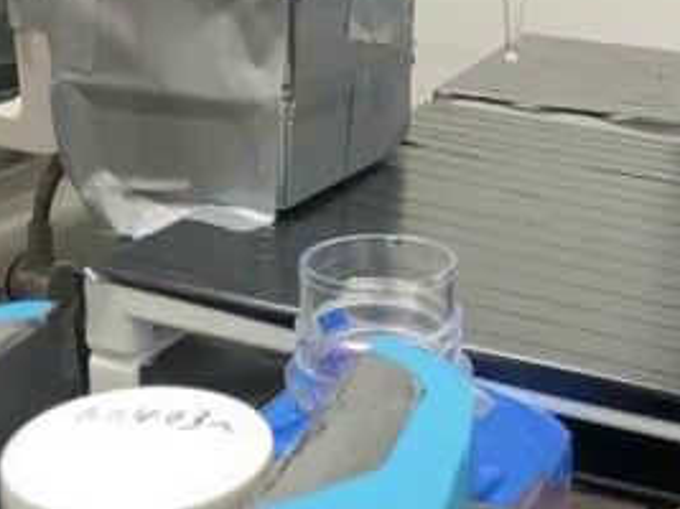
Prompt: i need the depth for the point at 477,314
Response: From where the picture was taken, the point at 477,314 is about 0.305 m away.

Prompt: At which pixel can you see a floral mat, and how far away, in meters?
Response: I'd need a view that shows the floral mat, and this one doesn't.

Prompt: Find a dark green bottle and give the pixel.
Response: I don't see any dark green bottle in this image.

